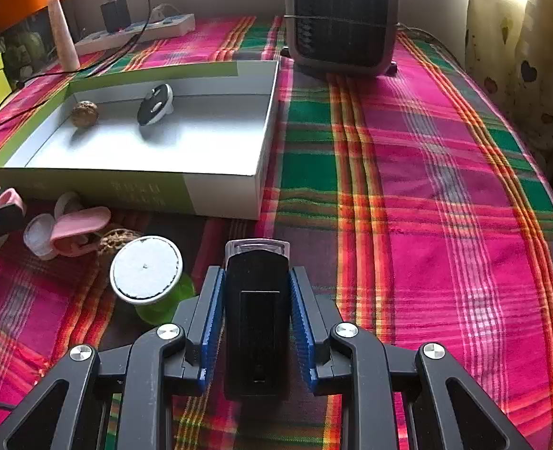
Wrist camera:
Depth comparison of point (73, 229) and point (140, 44): the farther is point (140, 44).
Point (257, 414) appears at a camera distance of eleven centimetres.
Looking through the camera, point (276, 113) is about twenty-four centimetres away.
The range offset of point (326, 172) beyond point (100, 312) is six centimetres.
Point (164, 102) has a depth from the camera of twenty-one centimetres.
As the crow flies, point (326, 172) to point (164, 102) is fourteen centimetres.
